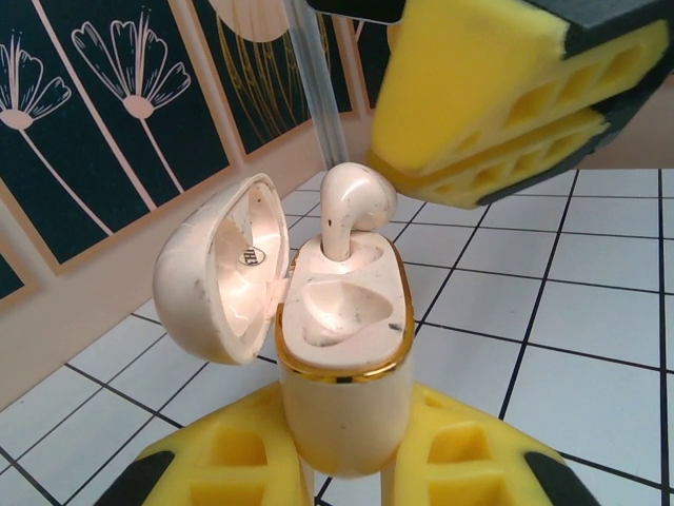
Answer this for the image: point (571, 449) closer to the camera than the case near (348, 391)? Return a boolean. false
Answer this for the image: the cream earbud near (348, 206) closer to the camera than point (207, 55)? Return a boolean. true
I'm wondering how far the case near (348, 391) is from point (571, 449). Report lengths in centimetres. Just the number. 30.4
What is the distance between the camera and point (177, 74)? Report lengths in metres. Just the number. 0.617
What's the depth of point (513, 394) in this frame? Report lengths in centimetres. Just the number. 33.5
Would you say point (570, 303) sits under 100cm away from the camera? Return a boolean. true
